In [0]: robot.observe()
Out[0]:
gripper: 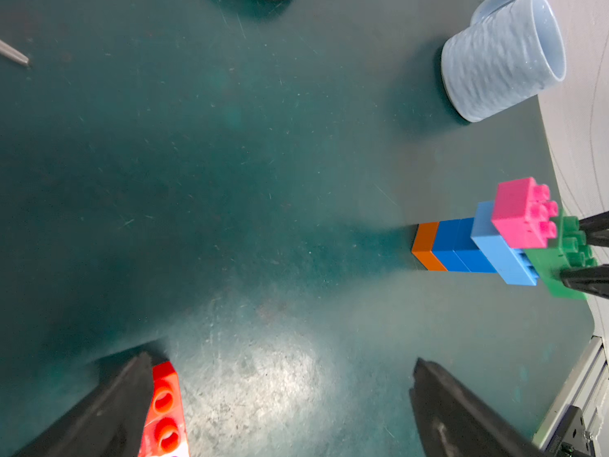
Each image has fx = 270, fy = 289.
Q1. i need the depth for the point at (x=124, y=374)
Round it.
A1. 3 inches

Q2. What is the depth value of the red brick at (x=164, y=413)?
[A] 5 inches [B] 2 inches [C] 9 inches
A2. A

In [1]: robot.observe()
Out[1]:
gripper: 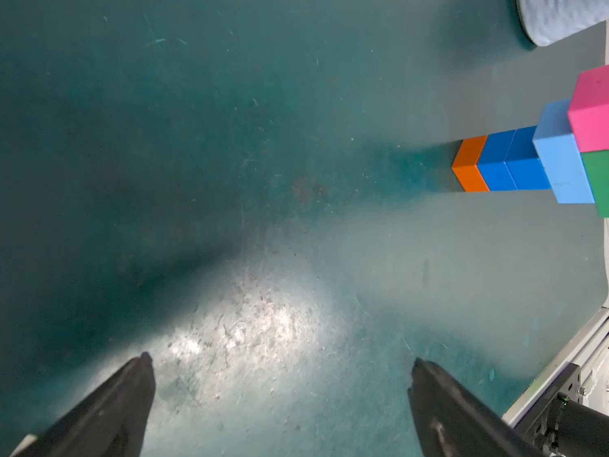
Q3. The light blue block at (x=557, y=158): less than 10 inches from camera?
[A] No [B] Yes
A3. B

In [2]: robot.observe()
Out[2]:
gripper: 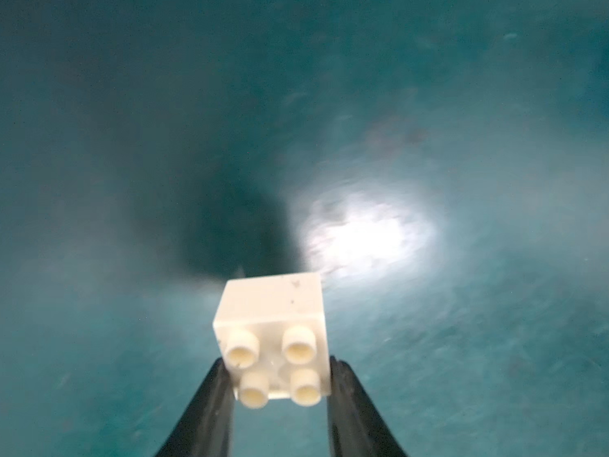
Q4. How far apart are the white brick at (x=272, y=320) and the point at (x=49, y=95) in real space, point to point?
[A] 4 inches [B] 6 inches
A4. A

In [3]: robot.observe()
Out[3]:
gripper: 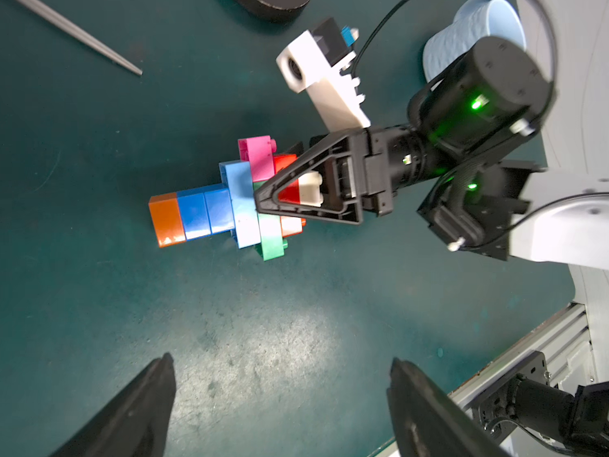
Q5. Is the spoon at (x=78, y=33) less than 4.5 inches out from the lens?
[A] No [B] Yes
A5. A

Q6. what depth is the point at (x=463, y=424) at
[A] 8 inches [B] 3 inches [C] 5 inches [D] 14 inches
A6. B

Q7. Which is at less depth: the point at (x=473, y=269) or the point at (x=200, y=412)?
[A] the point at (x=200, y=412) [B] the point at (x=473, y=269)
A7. A

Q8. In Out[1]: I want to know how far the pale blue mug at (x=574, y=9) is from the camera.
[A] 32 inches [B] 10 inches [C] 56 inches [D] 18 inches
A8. B

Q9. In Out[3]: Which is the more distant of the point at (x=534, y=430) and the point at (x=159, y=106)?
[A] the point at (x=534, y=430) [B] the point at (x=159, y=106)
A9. A

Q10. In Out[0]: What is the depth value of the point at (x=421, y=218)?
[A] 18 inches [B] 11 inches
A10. B

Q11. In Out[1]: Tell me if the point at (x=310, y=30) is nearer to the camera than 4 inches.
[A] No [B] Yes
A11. A

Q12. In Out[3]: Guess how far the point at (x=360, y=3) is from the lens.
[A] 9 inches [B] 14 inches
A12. B

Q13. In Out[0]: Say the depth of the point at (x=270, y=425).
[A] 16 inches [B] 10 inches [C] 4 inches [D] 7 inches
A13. D

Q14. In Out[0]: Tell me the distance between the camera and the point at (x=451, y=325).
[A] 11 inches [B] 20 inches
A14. A

